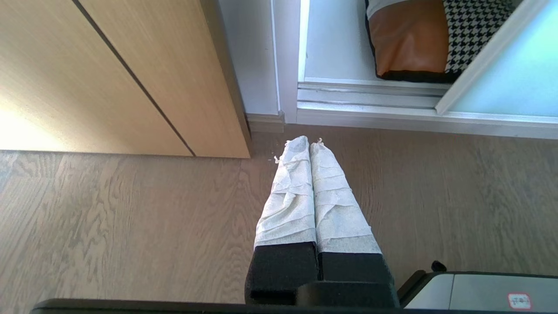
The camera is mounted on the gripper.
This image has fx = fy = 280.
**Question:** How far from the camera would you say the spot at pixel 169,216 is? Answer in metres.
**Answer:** 0.739 metres.

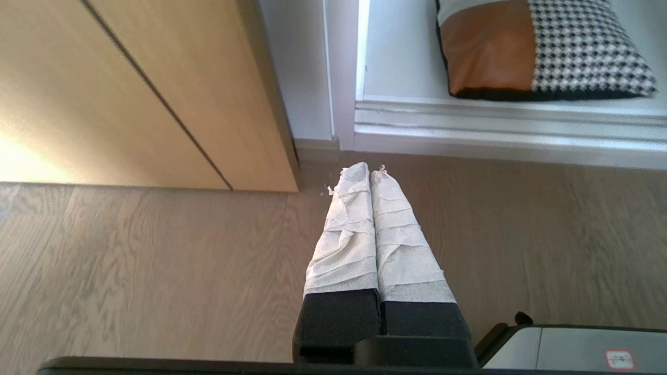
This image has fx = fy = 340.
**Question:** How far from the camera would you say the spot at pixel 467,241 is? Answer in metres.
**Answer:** 0.750 metres.

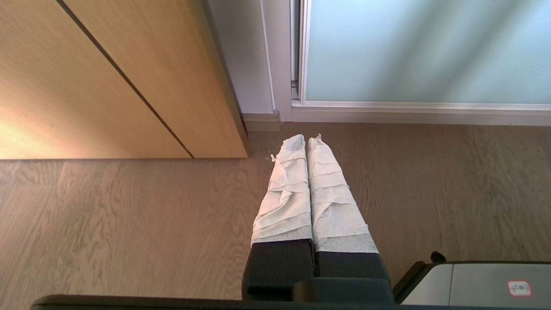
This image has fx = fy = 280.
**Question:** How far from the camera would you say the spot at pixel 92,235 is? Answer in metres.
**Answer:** 0.730 metres.

